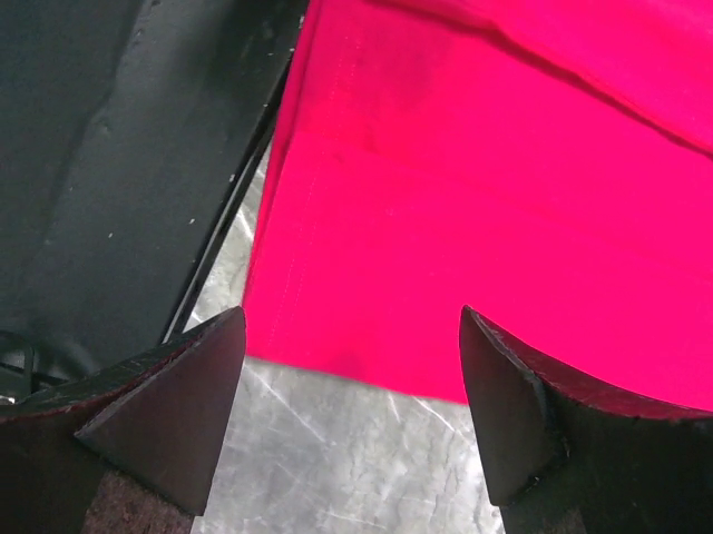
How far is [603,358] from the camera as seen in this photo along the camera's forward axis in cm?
24.0

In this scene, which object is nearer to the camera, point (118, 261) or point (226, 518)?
point (118, 261)

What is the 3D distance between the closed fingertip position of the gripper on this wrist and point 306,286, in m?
0.068

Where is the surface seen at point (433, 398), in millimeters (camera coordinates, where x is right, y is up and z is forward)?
(36, -71, 230)

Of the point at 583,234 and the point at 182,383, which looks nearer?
the point at 182,383

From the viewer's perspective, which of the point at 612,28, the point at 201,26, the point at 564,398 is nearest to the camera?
the point at 564,398

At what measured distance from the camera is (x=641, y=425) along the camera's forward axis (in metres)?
0.050

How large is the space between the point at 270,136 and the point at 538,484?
17.8 cm

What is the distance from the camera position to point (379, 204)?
213 mm

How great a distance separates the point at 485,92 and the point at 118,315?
0.671ft

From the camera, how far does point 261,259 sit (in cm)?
20.9

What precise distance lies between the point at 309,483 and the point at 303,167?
160 mm

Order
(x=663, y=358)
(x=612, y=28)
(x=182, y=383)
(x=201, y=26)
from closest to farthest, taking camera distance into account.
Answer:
1. (x=182, y=383)
2. (x=201, y=26)
3. (x=612, y=28)
4. (x=663, y=358)

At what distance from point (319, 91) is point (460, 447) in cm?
19.7

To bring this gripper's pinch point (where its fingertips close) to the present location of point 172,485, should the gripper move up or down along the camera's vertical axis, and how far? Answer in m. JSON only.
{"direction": "down", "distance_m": 0.030}

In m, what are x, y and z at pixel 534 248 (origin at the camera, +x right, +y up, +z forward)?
(0.087, 0.008, 0.226)

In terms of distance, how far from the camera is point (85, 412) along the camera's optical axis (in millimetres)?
66

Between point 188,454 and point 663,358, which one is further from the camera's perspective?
point 663,358

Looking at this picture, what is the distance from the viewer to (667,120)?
0.229 meters

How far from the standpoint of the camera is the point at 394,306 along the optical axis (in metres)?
0.220

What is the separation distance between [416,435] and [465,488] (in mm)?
44

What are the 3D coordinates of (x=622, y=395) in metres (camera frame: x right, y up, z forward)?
(0.045, -0.023, 0.077)

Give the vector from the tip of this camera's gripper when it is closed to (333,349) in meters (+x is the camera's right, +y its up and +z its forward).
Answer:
(-0.010, -0.024, 0.069)

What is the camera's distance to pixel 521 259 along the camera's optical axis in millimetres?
226

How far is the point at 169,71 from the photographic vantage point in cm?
19.3

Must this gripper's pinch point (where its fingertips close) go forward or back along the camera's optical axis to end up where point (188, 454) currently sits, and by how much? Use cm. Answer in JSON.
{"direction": "back", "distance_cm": 4.6}

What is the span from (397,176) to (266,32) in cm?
8.8
